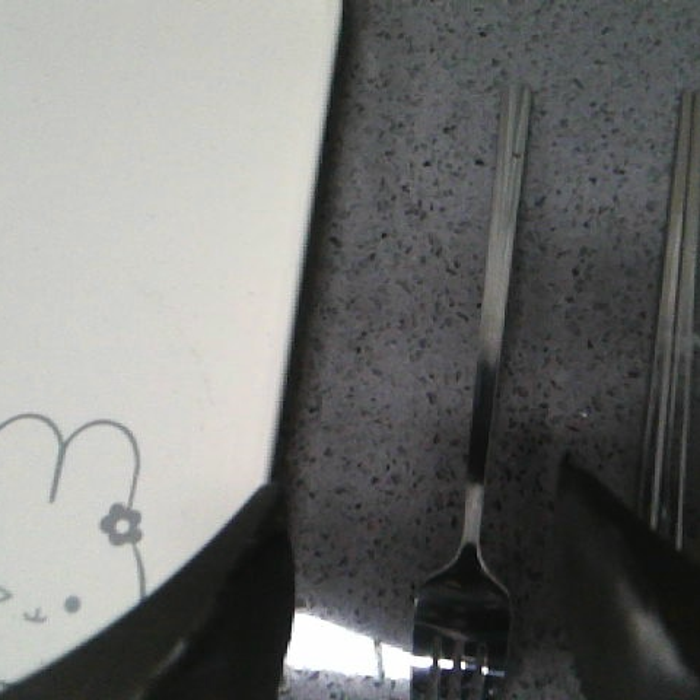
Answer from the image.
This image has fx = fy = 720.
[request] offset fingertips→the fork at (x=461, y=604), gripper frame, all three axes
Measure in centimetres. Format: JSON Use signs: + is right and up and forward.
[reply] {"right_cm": 0.9, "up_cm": -5.3, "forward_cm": 4.4}
